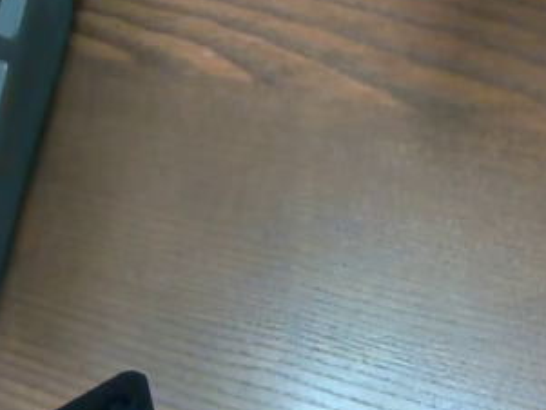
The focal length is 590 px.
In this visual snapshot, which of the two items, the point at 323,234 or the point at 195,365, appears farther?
the point at 195,365

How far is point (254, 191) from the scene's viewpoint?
11.41 inches

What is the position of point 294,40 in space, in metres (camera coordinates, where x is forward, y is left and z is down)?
(0.283, -0.011, -0.078)

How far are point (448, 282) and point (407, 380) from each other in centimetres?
5.0

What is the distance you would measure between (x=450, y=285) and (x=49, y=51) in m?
0.216

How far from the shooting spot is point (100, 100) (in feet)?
1.030

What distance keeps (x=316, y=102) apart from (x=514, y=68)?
0.305 ft

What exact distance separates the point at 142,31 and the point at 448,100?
0.154m

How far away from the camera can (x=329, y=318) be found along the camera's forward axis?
27.9cm

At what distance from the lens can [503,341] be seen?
0.832ft

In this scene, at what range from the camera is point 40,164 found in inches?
12.79

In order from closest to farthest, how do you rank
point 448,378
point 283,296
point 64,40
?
point 448,378 → point 283,296 → point 64,40

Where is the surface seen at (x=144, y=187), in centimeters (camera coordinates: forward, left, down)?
(30.7, 6.1, -0.8)

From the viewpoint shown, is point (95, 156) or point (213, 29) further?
point (95, 156)

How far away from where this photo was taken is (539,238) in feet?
0.813

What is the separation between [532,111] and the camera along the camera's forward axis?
0.248 meters

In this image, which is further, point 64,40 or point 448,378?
point 64,40

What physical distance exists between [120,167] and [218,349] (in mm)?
101

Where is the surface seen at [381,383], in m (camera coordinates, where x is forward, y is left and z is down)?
(0.272, -0.051, 0.084)

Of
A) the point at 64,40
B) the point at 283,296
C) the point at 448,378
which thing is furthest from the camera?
the point at 64,40

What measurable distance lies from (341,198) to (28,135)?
15.1cm

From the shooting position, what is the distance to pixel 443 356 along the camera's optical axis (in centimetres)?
26.2

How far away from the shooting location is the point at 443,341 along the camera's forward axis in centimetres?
26.2
